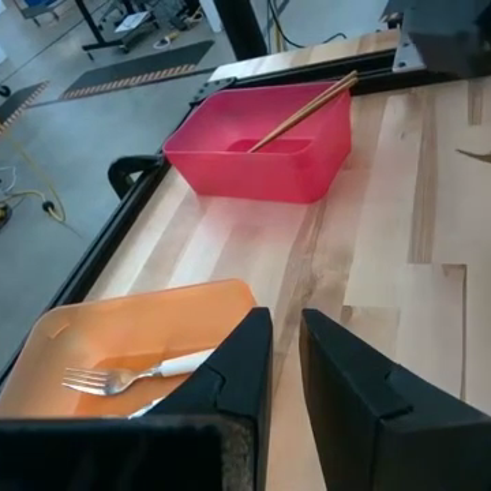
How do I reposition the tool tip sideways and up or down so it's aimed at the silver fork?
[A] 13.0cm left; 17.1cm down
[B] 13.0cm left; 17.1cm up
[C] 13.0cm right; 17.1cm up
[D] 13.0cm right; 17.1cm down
A
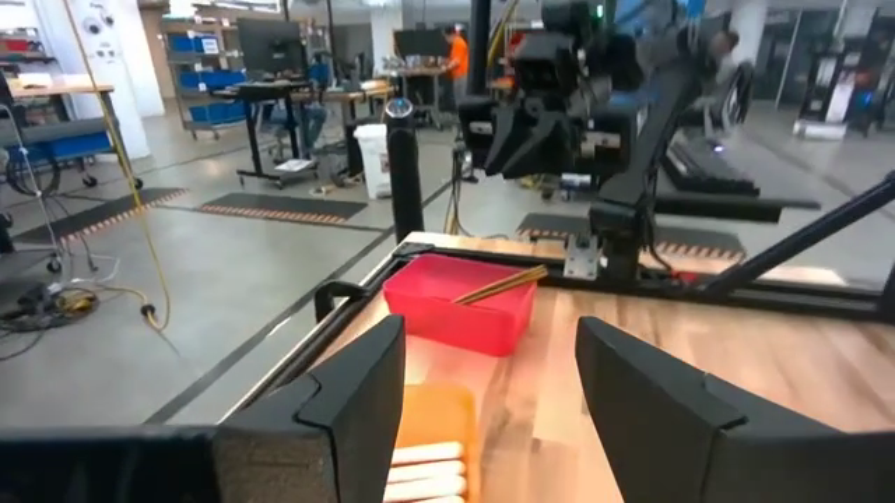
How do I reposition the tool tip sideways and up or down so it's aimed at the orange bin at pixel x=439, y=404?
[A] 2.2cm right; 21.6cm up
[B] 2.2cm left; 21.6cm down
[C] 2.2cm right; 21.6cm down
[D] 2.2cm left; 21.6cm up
B
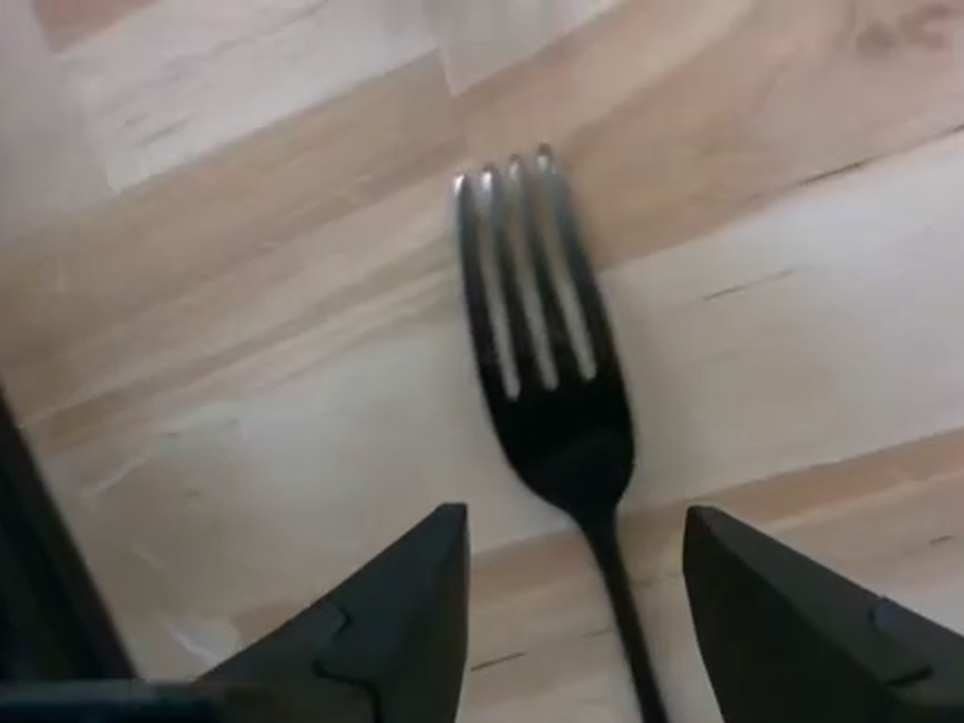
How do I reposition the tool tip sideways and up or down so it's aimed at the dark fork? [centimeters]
0.3cm left; 1.6cm up
